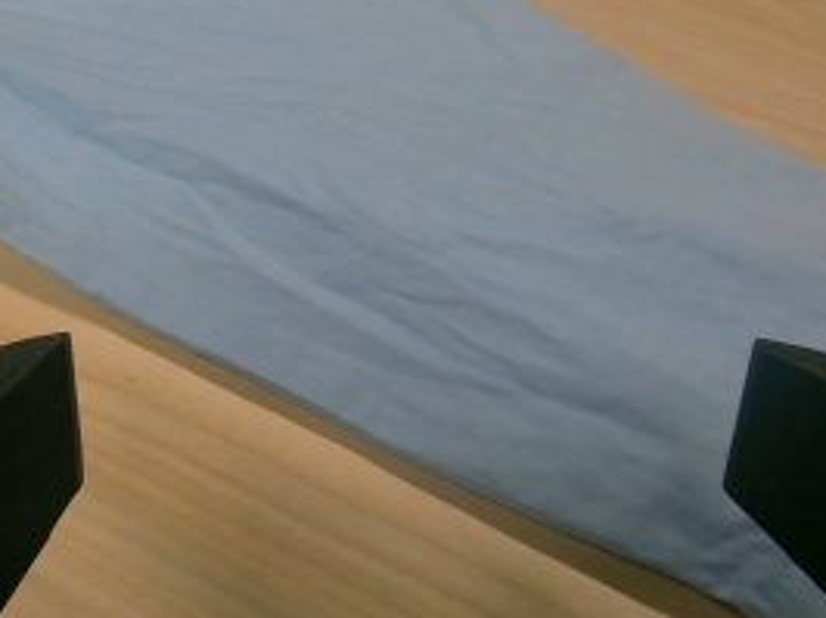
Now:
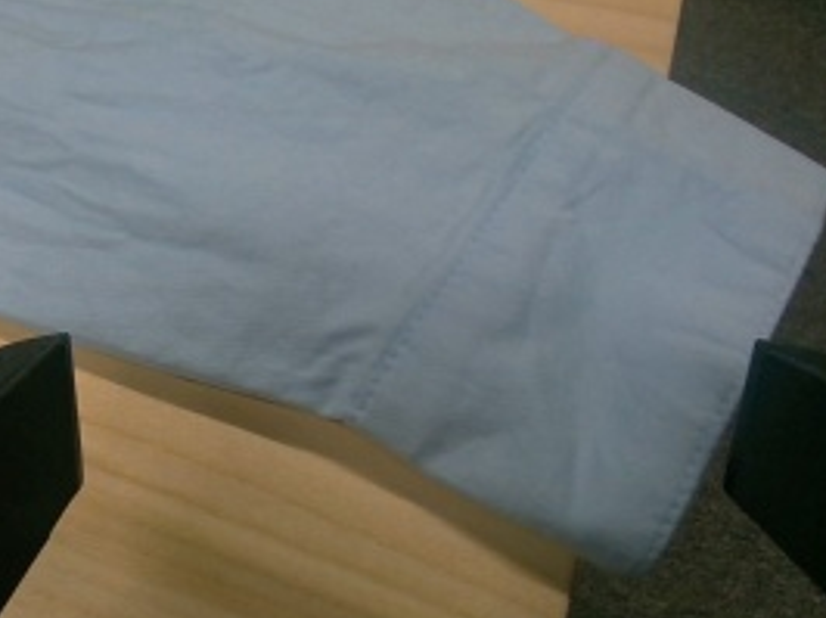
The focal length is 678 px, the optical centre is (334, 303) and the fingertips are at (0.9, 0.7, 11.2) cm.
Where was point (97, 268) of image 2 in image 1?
[491, 415]
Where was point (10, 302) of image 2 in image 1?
[396, 433]
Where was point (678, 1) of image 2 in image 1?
out of view
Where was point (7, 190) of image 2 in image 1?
[386, 318]
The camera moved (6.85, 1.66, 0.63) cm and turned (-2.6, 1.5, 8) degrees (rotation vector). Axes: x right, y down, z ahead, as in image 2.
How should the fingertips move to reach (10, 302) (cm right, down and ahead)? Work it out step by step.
In image 1: (396, 433)
Lens distortion: small
Without the rotation = (396, 433) rotated by (2.6, -1.5, -8) degrees = (393, 393)
Shift in x = 393 - 10 = 383 px
Pixels from centre = 393 - 334 = 59 px
Depth = (focal length * move right - pixels from centre * move ahead) / shift = (678 * 6.85 - 59 * 0.63) / 383 = (4644.3 - 37.17) / 383 = 4607.13 / 383 = 12.0 cm
Right of the camera = (x - centre x) * depth / focal length = (10 - 334) * 12.0 / 678 = -5.7 cm
Down from the camera = (y - centre y) * depth / focal length = (302 - 303) * 12.0 / 678 = 0.0 cm
Offset = (right, down, depth) - fingertips = (-5.7, 0.0, 12.0) - (0.9, 0.7, 11.2) = (-6.6, -0.7, 0.8) cm
Is that point where the fingertips would close? no
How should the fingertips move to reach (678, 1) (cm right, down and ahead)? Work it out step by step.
In image 1: out of view, so can't triangulate
Depth by eye: about 16.9 cm
Right of the camera = (x - centre x) * depth / focal length = (678 - 334) * 16.9 / 678 = 8.6 cm
Down from the camera = (y - centre y) * depth / focal length = (1 - 303) * 16.9 / 678 = -7.5 cm
Offset = (right, down, depth) - fingertips = (8.6, -7.5, 16.9) - (0.9, 0.7, 11.2) = (7.7, -8.2, 5.7) cm
Is that point where the fingertips would close? no
